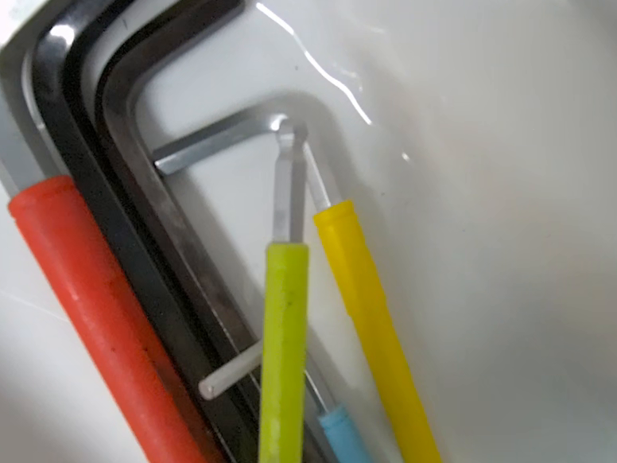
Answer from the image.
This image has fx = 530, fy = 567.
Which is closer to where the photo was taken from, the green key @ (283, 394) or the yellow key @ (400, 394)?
the green key

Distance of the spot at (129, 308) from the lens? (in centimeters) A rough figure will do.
approximately 11 cm

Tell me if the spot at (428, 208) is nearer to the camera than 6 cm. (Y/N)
N

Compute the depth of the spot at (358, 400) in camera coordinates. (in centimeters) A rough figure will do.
approximately 12 cm

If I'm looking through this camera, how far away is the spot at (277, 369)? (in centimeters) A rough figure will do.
approximately 8 cm

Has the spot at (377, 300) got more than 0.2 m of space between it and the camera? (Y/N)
N

